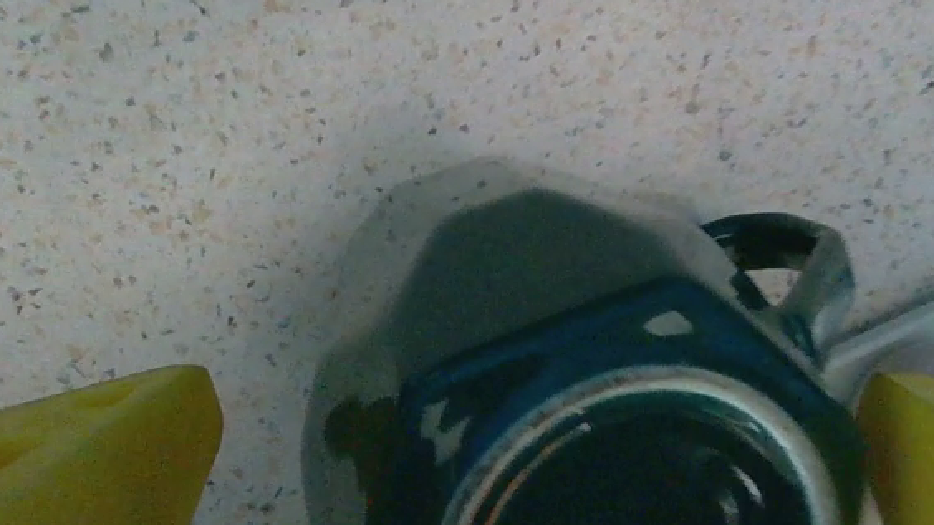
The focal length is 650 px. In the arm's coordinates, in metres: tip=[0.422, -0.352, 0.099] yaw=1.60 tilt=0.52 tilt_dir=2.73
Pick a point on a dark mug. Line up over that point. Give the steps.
Dark mug: pixel (577, 335)
Where the gripper would land: (535, 404)
Offset right in the image ~ -0.002 m
Offset up in the image ~ 0.017 m
Image right, in the arm's axes = (cos(yaw), sin(yaw)) = (cos(1.60), sin(1.60)) = (-0.029, 1.000)
Image up, in the arm's axes = (-sin(yaw), cos(yaw)) = (-1.000, -0.029)
Move = offset right * image right + offset up * image up = -0.002 * (-0.029, 1.000) + 0.017 * (-1.000, -0.029) = (-0.017, -0.002) m
New position = tip + move = (0.422, -0.352) + (-0.017, -0.002) = (0.405, -0.354) m
Distance to move = sqrt((-0.017)**2 + (-0.002)**2) = 0.017 m
Lined up before the move (within 0.02 m)? 0.017 < 0.02, so yes
